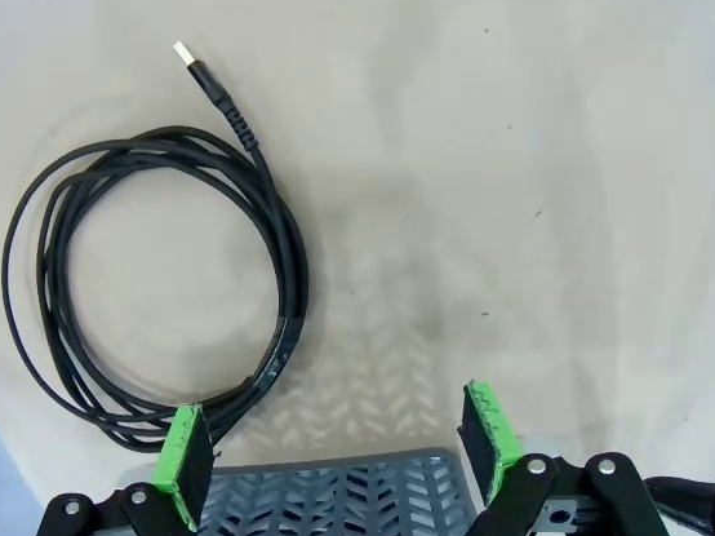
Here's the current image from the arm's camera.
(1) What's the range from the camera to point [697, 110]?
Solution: 0.195 m
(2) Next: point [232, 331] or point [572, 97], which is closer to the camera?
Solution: point [572, 97]
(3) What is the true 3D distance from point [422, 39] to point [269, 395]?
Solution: 0.196 m
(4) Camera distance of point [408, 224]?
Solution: 0.216 m
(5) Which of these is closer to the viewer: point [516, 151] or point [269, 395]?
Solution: point [516, 151]
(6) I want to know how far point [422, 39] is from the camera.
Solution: 0.188 m
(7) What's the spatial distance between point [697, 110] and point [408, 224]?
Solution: 0.175 m
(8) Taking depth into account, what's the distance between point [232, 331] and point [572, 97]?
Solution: 0.205 m
